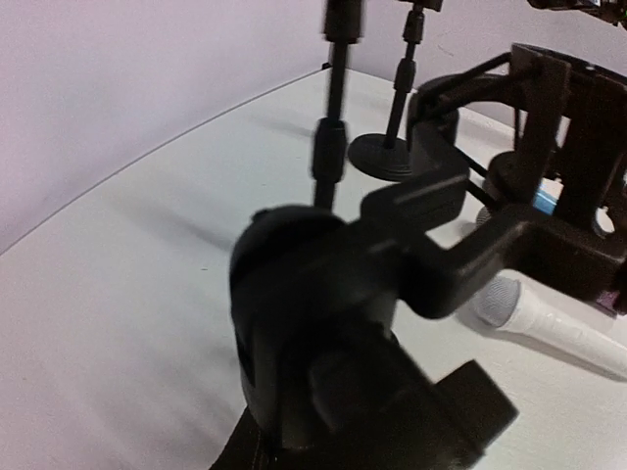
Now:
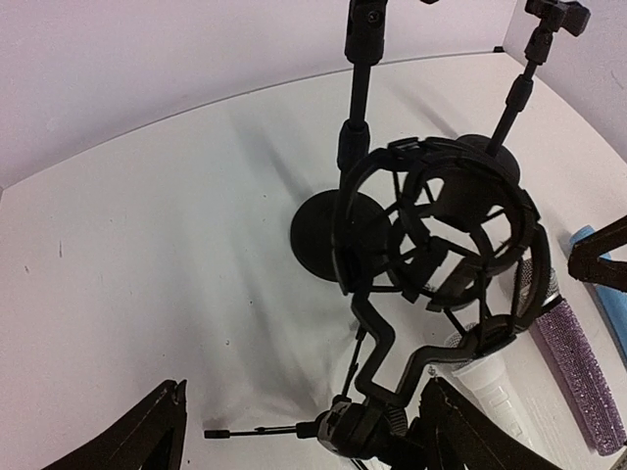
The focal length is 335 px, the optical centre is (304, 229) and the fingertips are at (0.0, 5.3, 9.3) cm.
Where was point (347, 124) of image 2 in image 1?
[325, 122]
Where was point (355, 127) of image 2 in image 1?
[334, 124]
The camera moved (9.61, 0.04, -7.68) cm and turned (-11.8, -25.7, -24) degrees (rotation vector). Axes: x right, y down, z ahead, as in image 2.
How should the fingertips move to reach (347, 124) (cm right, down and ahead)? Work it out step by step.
In image 1: (325, 122)
Lens distortion: small
Without the rotation = (325, 122) rotated by (11.8, 25.7, 24) degrees = (575, 72)
Parallax in x = 575 - 347 = 228 px
Pixels from centre = 575 - 304 = 271 px
Depth = (focal length * move right - pixels from centre * move ahead) / parallax = (335 * 9.61 - 271 * (-7.68)) / 228 = (3219.35 - (-2081.28)) / 228 = 5300.63 / 228 = 23.2 cm
Right of the camera ~ 3.1 cm
Down from the camera ~ -7.5 cm
From the fingertips = (right, down, depth) - fingertips = (3.1, -7.5, 23.2) - (0.0, 5.3, 9.3) = (3.1, -12.8, 13.9) cm
Between the fingers? no
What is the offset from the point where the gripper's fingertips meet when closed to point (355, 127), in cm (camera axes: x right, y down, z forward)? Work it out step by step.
In image 1: (334, 124)
Lens distortion: small
Without the rotation = (334, 124) rotated by (11.8, 25.7, 24) degrees = (587, 78)
Parallax in x = 587 - 355 = 232 px
Pixels from centre = 587 - 304 = 283 px
Depth = (focal length * move right - pixels from centre * move ahead) / parallax = (335 * 9.61 - 283 * (-7.68)) / 232 = (3219.35 - (-2173.44)) / 232 = 5392.79 / 232 = 23.2 cm
Right of the camera ~ 3.7 cm
Down from the camera ~ -7.3 cm
From the fingertips = (right, down, depth) - fingertips = (3.7, -7.3, 23.2) - (0.0, 5.3, 9.3) = (3.7, -12.6, 13.9) cm
Between the fingers? no
